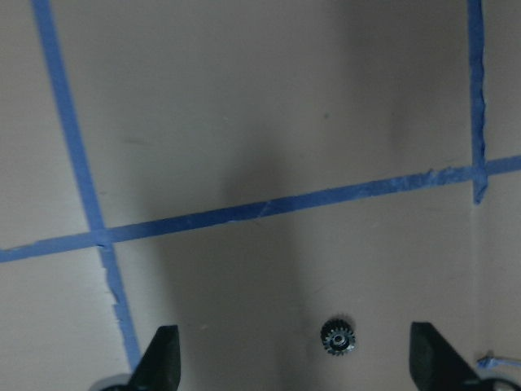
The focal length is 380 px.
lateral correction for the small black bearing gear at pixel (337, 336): Right.
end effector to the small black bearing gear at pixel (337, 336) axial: 9.0 centimetres.
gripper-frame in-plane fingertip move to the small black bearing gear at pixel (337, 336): 3.7 centimetres to the right and 4.7 centimetres down.
